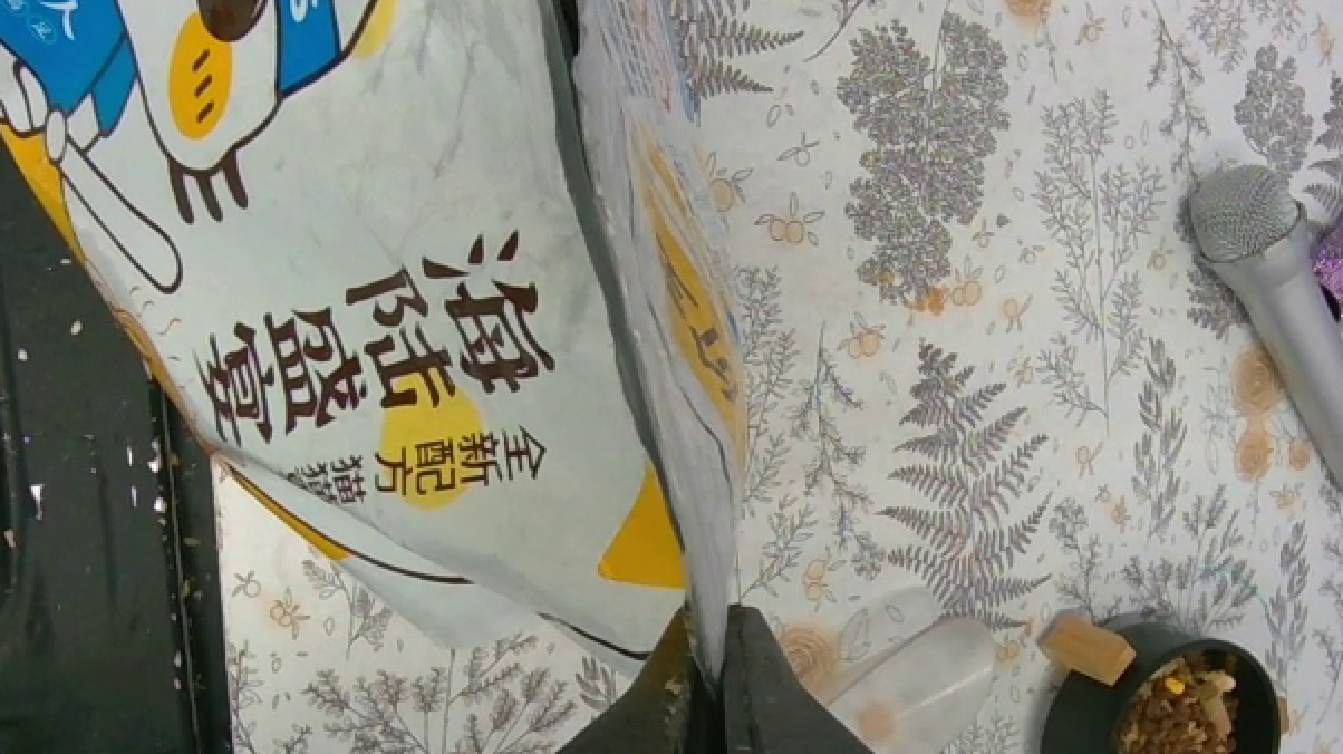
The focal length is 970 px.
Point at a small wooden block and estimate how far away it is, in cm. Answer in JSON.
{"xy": [1080, 648], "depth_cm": 47.5}
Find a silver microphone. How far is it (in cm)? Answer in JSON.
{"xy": [1245, 213], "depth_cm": 46.3}
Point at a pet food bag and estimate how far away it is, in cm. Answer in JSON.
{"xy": [418, 297], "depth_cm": 17.0}
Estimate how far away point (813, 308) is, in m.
0.425
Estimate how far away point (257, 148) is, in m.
0.172
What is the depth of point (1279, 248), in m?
0.467
